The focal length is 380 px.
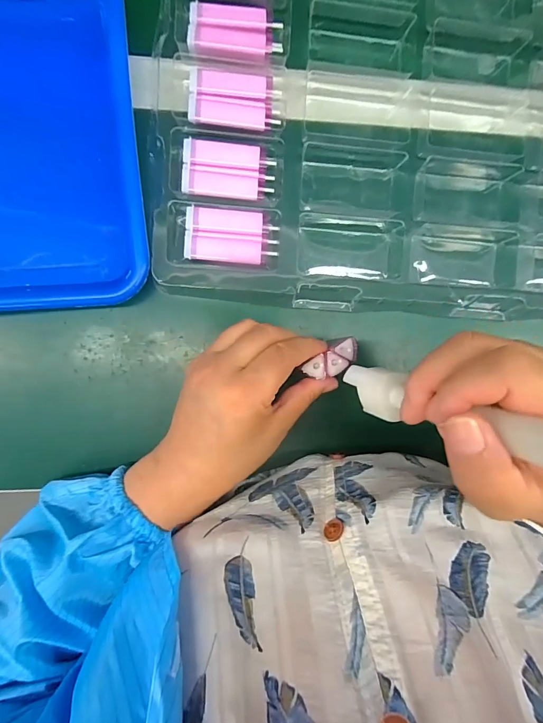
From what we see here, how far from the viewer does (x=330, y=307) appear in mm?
312

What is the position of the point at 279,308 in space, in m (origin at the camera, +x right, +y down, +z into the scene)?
(0.006, -0.044, 0.311)

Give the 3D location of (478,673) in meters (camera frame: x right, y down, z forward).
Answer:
(0.086, 0.130, 0.157)

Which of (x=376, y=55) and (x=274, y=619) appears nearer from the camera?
(x=274, y=619)

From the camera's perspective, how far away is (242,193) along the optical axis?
29.1cm

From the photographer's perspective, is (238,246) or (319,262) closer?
(238,246)

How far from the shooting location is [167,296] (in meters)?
0.306

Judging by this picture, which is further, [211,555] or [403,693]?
[211,555]

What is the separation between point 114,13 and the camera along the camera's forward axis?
0.265m

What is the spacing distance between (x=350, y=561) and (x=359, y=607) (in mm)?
21

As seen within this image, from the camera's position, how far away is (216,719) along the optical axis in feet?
0.488

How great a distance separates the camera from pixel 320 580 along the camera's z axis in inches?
7.74

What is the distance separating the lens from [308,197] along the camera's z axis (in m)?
0.312

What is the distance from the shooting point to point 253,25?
0.290 meters

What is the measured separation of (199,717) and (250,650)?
3.0cm

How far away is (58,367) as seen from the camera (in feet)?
0.979

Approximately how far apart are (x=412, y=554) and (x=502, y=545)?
0.144 ft

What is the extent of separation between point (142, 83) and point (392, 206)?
22.0 cm

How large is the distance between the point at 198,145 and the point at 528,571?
333 mm

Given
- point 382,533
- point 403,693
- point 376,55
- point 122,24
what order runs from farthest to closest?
1. point 376,55
2. point 122,24
3. point 382,533
4. point 403,693

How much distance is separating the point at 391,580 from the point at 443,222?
0.936 feet

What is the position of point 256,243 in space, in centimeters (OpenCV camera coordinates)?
(-1.1, -9.1, 28.9)

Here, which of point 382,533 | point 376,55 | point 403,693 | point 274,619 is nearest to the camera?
point 403,693
